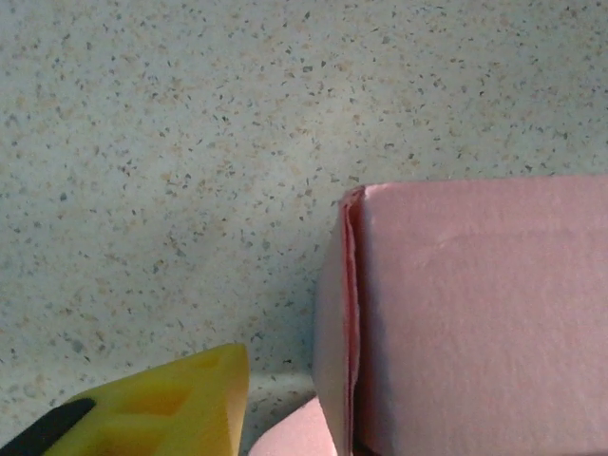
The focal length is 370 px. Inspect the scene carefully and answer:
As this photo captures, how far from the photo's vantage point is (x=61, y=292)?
0.495 ft

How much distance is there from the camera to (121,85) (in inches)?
6.58

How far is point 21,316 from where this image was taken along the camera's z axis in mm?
149

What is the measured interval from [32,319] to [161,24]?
142 millimetres

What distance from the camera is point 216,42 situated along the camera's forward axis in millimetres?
172

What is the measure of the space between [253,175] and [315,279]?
52 millimetres

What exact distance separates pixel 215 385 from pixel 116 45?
168 mm

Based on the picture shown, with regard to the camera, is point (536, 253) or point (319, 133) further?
point (319, 133)

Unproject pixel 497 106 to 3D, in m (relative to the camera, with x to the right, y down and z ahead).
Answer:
(0.089, -0.056, 0.169)

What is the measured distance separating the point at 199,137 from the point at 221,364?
0.374 ft

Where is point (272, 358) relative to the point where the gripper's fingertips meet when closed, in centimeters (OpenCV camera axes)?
(-1.4, 1.8, 5.5)

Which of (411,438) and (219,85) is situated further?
(219,85)

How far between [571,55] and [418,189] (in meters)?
0.178

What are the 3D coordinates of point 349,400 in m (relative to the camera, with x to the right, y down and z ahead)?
(0.007, 0.026, 0.055)

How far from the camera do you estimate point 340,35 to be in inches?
6.84

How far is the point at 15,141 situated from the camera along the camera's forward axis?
0.161 meters

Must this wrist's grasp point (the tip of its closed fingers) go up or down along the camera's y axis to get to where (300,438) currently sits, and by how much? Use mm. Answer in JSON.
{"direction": "down", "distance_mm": 48}

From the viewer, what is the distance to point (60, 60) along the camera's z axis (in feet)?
0.553

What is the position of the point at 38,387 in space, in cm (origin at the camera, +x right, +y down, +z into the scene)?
(-10.5, 6.3, 14.5)

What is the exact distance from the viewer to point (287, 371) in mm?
148

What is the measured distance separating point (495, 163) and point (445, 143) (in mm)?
24

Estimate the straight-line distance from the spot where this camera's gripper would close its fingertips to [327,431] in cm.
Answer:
6.8

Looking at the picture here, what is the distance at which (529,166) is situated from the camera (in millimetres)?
165

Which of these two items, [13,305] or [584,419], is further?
[13,305]

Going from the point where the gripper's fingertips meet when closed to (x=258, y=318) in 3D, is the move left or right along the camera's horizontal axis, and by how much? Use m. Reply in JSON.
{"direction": "left", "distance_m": 0.020}
